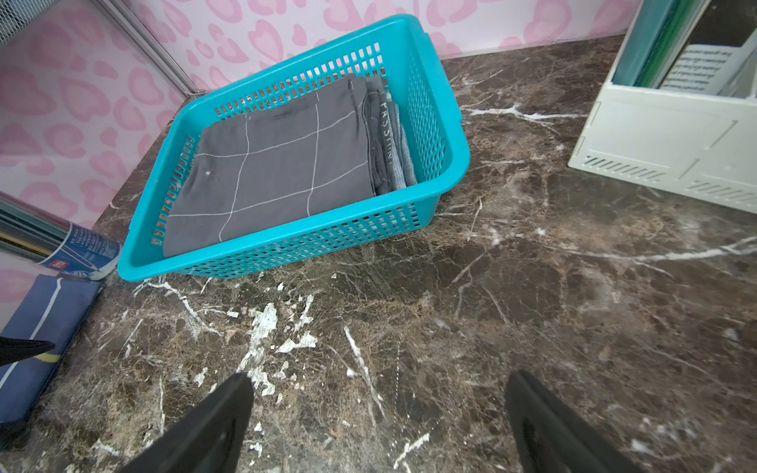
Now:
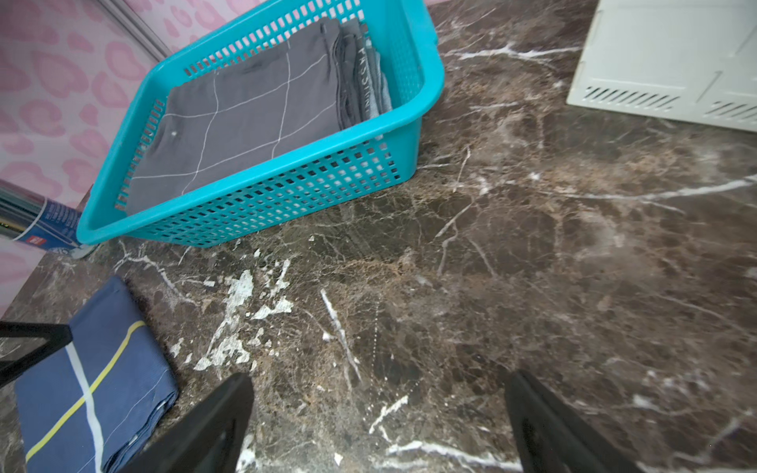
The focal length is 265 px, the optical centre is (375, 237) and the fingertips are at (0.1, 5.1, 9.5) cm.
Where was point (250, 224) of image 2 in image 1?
[277, 260]
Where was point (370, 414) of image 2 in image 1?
[394, 450]
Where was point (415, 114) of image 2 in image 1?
[444, 189]
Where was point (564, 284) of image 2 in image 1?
[569, 334]
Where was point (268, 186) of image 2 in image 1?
[304, 234]
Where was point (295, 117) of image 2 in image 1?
[326, 168]
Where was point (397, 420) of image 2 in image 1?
[419, 457]
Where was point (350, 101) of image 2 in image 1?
[377, 156]
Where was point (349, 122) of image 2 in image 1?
[378, 179]
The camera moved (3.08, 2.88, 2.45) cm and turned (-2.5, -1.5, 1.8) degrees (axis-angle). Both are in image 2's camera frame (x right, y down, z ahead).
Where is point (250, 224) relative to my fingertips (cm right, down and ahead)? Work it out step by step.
Same point in image 1: (277, 260)
Lens distortion: small
With the camera's turn undone = (277, 260) rotated by (2.5, 1.5, -1.8) degrees = (286, 251)
Shift in x = 286 - 250 = 36 px
Pixels from centre = 286 - 375 = -89 px
Depth = (focal length · move right - pixels from centre · move ahead) / shift = (265 · 3.08 - (-89) · 2.45) / 36 = (816.2 - (-218.05)) / 36 = 1034.25 / 36 = 28.7 cm
Right of the camera = (x - centre x) · depth / focal length = (250 - 375) · 28.7 / 265 = -13.5 cm
Down from the camera = (y - centre y) · depth / focal length = (224 - 237) · 28.7 / 265 = -1.4 cm
Offset = (right, down, depth) - fingertips = (-13.5, -1.4, 28.7) - (0.1, 5.1, 9.5) = (-13.6, -6.5, 19.2) cm
If I closed now, would that point be between the fingertips? no
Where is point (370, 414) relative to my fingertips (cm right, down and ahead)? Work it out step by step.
Same point in image 1: (394, 450)
Lens distortion: small
With the camera's turn undone = (394, 450) rotated by (2.5, 1.5, -1.8) degrees = (407, 431)
Shift in x = 407 - 370 = 37 px
Pixels from centre = 407 - 375 = 32 px
Depth = (focal length · move right - pixels from centre · move ahead) / shift = (265 · 3.08 - 32 · 2.45) / 37 = (816.2 - 78.4) / 37 = 737.8 / 37 = 19.9 cm
Right of the camera ≈ -0.3 cm
Down from the camera ≈ 12.4 cm
Offset = (right, down, depth) - fingertips = (-0.3, 12.4, 19.9) - (0.1, 5.1, 9.5) = (-0.4, 7.3, 10.4) cm
If I closed now, would that point be between the fingertips? no
